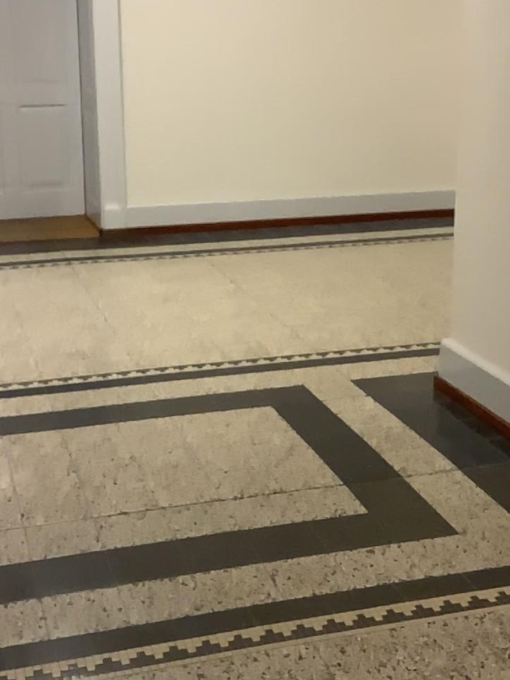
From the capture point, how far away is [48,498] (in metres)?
3.51

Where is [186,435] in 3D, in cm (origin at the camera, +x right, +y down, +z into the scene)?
(-24, 33, 400)

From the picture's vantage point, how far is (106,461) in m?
3.78

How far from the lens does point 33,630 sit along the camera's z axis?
281 centimetres

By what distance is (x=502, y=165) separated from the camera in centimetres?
390

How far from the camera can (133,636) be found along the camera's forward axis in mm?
2787

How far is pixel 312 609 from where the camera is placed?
290 centimetres

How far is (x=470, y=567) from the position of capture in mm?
3091

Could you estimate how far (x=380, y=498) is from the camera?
351 centimetres

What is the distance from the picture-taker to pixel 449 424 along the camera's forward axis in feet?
13.4
